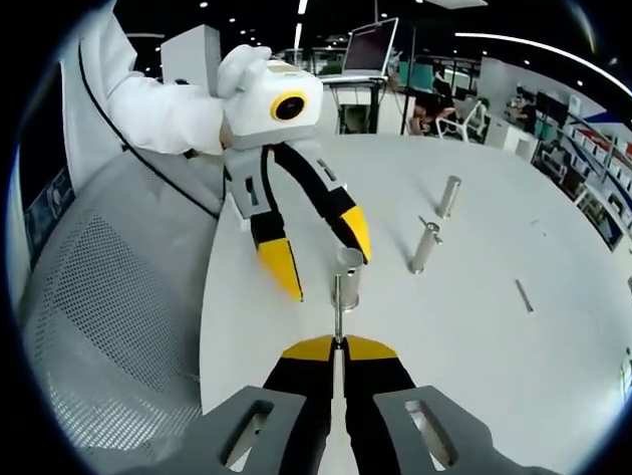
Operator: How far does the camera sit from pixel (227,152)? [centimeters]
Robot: 15.2 cm
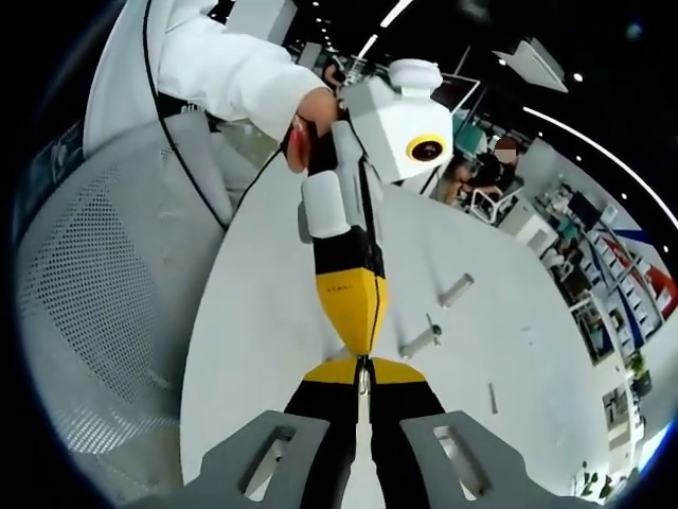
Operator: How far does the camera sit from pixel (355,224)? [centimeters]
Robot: 10.3 cm
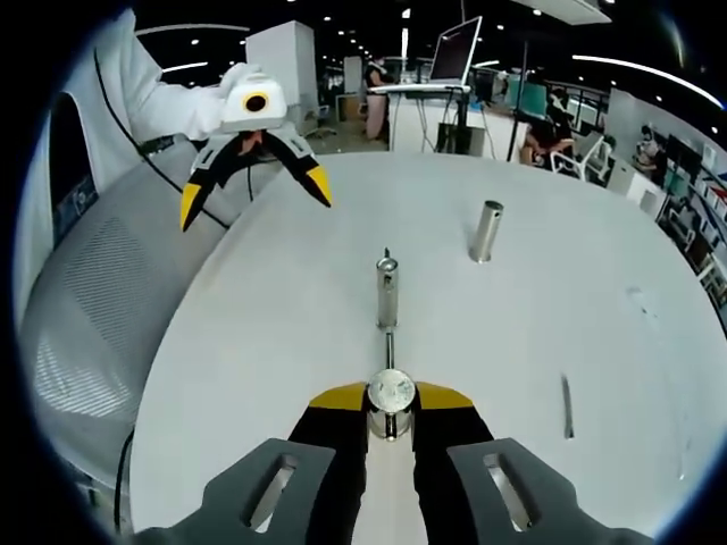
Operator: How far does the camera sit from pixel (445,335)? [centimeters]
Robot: 18.0 cm
